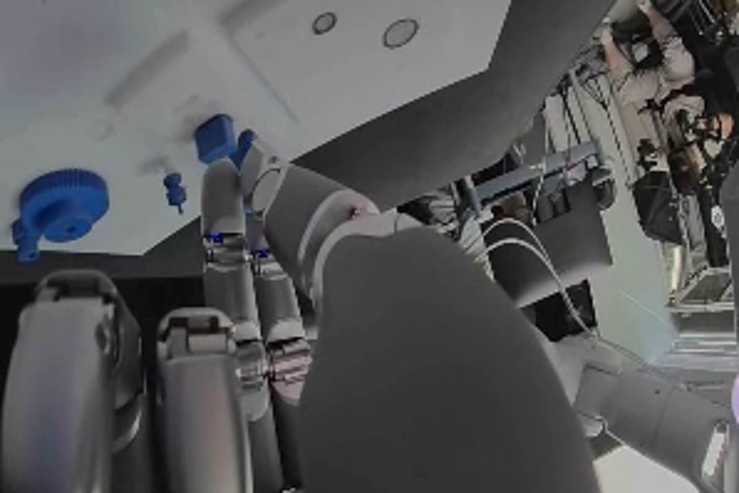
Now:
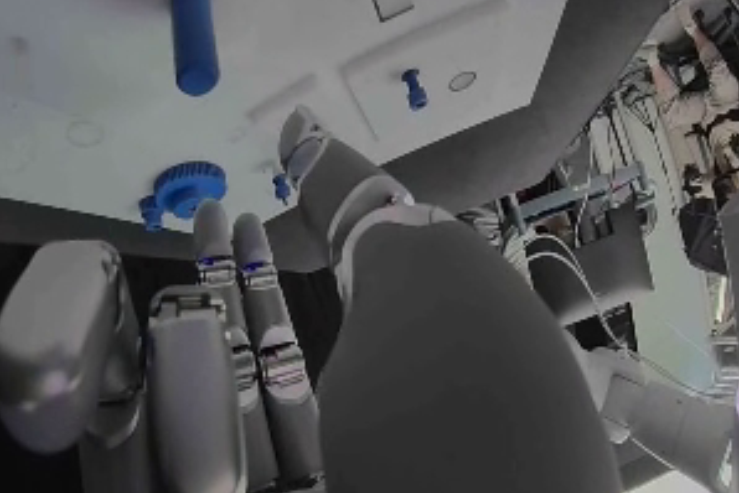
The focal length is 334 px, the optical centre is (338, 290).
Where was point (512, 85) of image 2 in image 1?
[467, 42]
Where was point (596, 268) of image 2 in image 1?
[555, 247]
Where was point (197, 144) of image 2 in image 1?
[56, 148]
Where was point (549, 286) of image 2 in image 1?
[509, 270]
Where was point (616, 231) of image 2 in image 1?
[573, 208]
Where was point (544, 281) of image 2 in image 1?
[504, 266]
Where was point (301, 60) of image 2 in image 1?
[160, 14]
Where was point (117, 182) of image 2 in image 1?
out of view
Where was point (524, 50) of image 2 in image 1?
out of view
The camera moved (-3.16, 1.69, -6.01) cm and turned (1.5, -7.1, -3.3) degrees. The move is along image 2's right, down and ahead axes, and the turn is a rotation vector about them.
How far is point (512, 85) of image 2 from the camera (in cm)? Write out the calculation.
Same point in image 1: (467, 42)
Lens distortion: too large to triangulate
Estimated depth ≈ 25.8 cm
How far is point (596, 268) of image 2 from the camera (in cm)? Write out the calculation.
Same point in image 1: (555, 247)
Lens distortion: too large to triangulate
Estimated depth ≈ 120.0 cm
